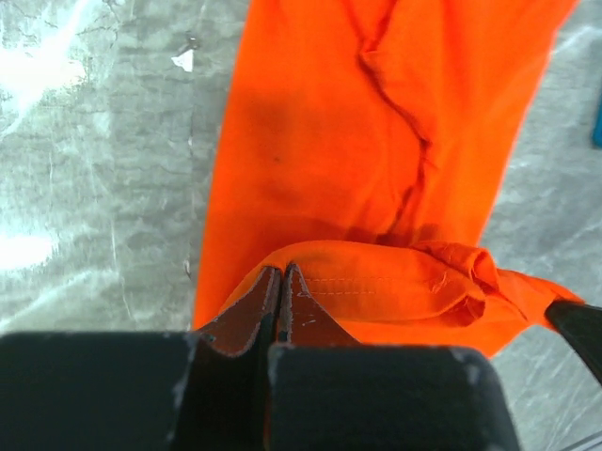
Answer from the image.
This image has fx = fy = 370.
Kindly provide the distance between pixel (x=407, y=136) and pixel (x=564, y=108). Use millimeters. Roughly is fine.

171 mm

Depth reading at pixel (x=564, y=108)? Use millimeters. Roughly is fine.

292 mm

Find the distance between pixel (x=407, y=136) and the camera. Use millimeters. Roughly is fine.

218 mm

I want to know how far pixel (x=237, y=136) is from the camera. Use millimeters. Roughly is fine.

187 mm

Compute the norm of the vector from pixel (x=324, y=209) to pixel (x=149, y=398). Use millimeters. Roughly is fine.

187 mm

